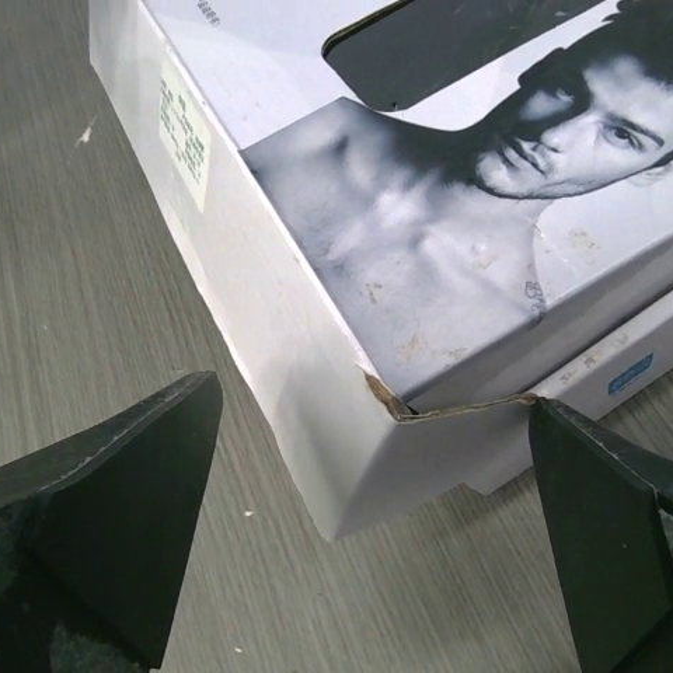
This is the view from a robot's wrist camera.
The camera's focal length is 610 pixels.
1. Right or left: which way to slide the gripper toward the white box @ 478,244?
right
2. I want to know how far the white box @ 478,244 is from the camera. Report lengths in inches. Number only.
5
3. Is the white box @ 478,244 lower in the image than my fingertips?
no
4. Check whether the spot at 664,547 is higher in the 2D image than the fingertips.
no
